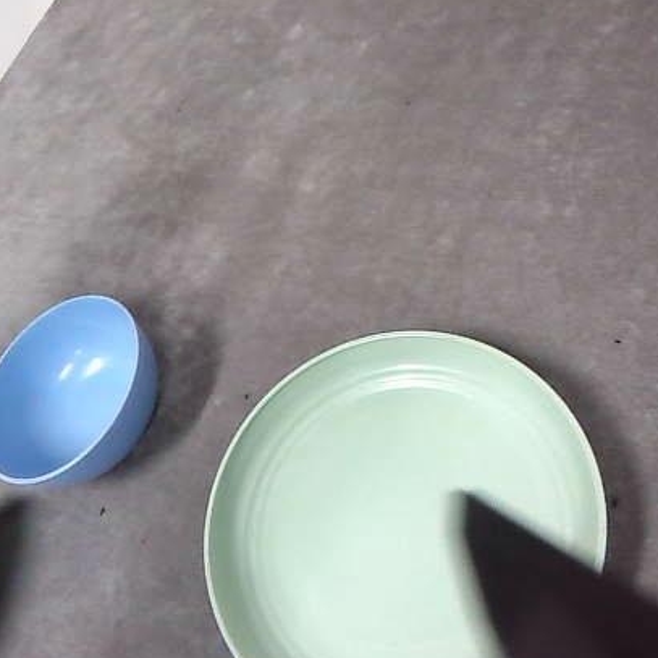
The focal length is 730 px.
[request] Is the blue bowl seen at (x=70, y=395) at a distance of more than 28 inches from the gripper's fingertips, in a straight line? (yes/no)
[reply] no
[request] Is the green plate seen at (x=343, y=589) situated within 6 inches of the tips of the gripper's fingers, straight-line? (yes/no)
[reply] no
